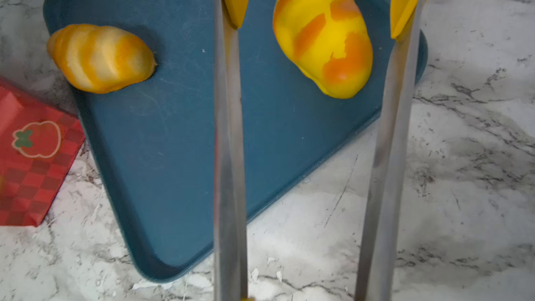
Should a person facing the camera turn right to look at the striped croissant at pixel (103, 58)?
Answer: yes
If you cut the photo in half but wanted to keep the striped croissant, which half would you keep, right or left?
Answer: left
